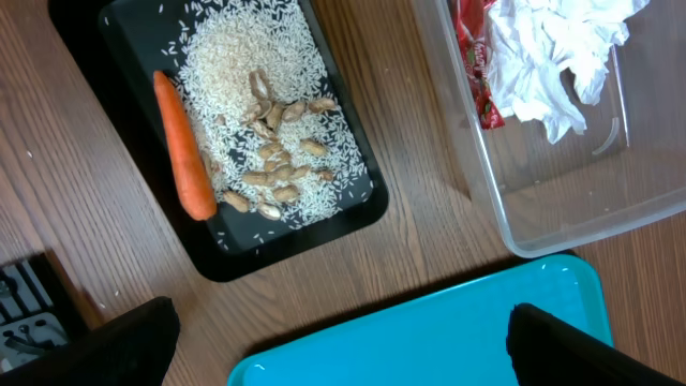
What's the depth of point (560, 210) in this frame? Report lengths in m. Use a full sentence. The distance from the camera to point (560, 210) is 0.354 m.
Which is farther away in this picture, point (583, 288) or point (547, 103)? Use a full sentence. Between point (583, 288) and point (547, 103), the object deeper in the scene is point (583, 288).
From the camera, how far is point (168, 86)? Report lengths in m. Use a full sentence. From the viewpoint of this photo, point (168, 86) is 0.300 m away.
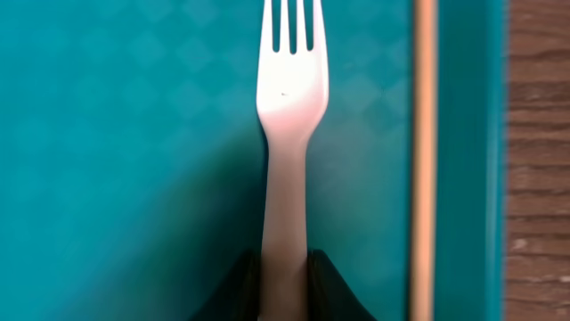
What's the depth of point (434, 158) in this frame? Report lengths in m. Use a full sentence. The distance from the camera to point (434, 158) is 0.105 m.
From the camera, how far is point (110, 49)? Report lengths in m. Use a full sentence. From the viewpoint of this photo, point (110, 49) is 0.109 m away.
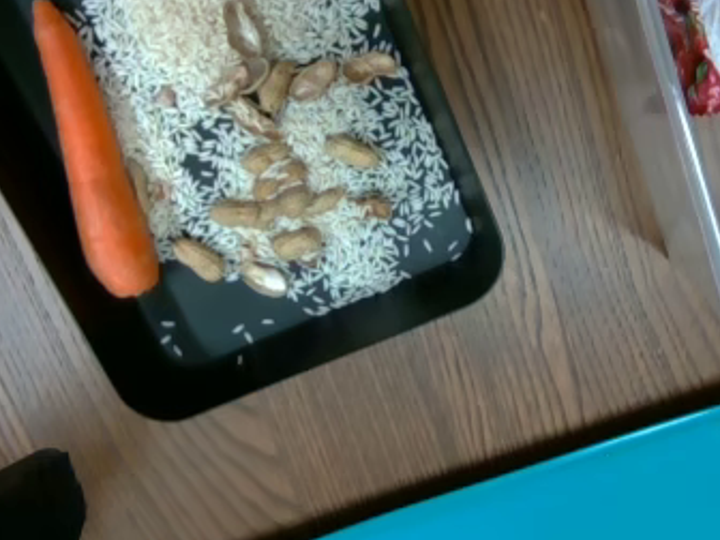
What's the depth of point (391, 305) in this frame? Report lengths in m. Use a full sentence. The distance from the camera to point (391, 305) is 0.341 m.
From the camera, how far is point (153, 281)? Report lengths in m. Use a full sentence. From the viewpoint of this photo, point (153, 281) is 0.333 m away.
